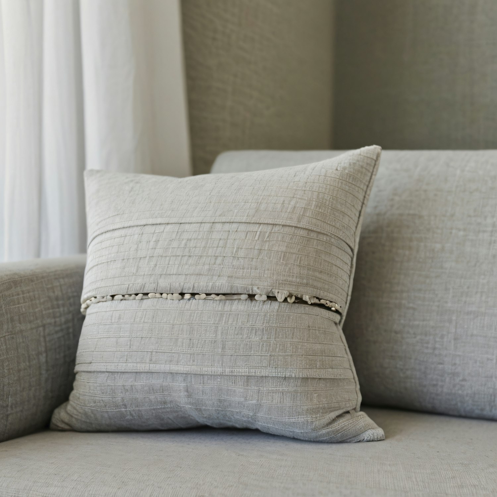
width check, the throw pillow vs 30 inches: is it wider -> No.
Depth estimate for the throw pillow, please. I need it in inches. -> About 44 inches.
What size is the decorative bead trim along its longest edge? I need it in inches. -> 14 inches or so.
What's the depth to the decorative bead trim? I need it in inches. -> About 44 inches.
